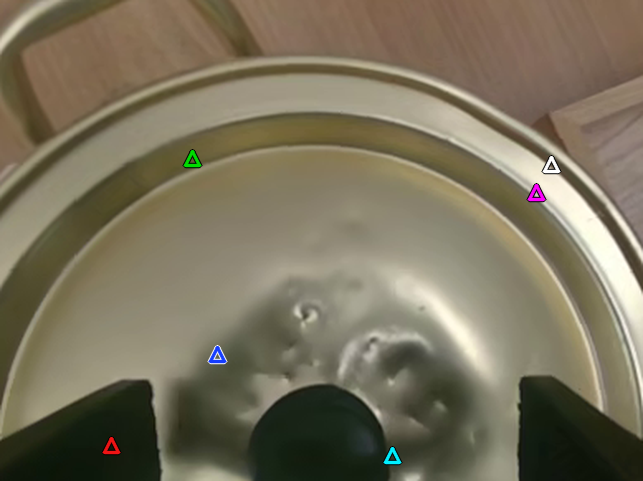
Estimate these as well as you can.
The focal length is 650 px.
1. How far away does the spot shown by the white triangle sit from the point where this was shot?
14.4 centimeters, roughly.
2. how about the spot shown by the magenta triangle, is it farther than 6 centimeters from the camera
Yes.
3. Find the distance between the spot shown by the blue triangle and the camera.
Roughly 14.1 centimeters.
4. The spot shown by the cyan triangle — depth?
13.4 centimeters, roughly.
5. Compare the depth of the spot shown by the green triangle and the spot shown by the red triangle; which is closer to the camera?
The spot shown by the red triangle, by the look of it.
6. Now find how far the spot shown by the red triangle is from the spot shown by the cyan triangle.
They're about 5.7 centimeters apart.
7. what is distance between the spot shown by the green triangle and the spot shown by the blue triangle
roughly 4.4 centimeters
